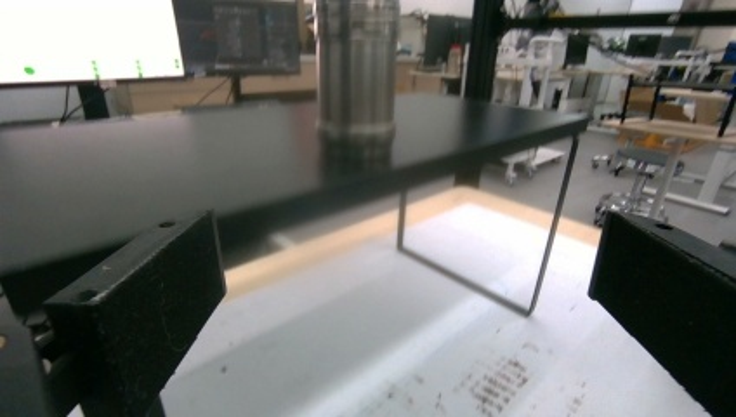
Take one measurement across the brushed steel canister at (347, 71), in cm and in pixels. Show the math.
True size ≈ 3.7 cm
Opposite edges: (318, 71), (394, 71)
Size in the image = 394 − 318 = 76 px
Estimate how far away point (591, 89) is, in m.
4.81
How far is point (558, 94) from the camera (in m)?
4.83
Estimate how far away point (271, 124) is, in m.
0.27
